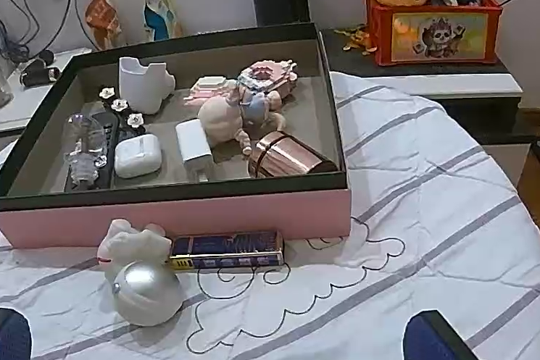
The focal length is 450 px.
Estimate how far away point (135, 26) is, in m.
1.27
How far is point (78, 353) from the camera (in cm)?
28.0
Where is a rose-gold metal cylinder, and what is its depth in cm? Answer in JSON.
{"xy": [288, 156], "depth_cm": 31.0}
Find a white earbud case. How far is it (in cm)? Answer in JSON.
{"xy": [138, 156], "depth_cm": 38.1}
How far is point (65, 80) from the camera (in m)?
0.47
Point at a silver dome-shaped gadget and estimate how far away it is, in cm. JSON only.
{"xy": [148, 291], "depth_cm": 26.7}
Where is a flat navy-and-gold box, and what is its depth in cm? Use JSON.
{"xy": [227, 251], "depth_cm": 30.5}
